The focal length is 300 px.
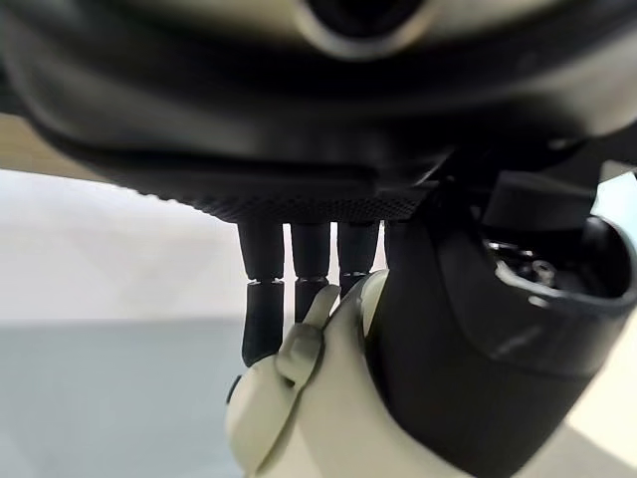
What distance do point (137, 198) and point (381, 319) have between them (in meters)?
0.353

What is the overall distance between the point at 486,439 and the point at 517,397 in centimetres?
1.4

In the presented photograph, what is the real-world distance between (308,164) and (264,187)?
0.011 meters

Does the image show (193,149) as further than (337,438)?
No

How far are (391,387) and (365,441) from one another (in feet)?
0.048

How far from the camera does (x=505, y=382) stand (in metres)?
0.060

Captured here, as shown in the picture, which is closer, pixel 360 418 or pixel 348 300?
pixel 360 418

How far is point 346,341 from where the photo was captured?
0.093 m

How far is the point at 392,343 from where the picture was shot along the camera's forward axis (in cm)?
8.0

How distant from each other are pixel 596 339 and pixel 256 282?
11.8 centimetres

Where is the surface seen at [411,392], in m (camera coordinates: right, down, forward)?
(0.020, 0.035, 0.076)

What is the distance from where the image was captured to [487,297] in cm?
5.8

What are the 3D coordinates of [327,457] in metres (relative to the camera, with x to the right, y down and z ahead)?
(-0.001, 0.055, 0.081)

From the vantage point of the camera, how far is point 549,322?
0.177ft

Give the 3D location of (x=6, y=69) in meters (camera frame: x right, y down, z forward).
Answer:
(-0.049, -0.028, 0.045)

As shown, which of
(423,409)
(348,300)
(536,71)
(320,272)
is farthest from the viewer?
(320,272)

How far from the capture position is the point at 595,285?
58mm

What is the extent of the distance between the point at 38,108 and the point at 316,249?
10.5 cm

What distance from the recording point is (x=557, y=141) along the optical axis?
5.6 cm

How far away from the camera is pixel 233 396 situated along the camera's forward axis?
101mm

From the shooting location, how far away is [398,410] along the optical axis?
0.079 metres

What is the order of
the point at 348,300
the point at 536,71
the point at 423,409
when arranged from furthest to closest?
the point at 348,300 > the point at 423,409 > the point at 536,71
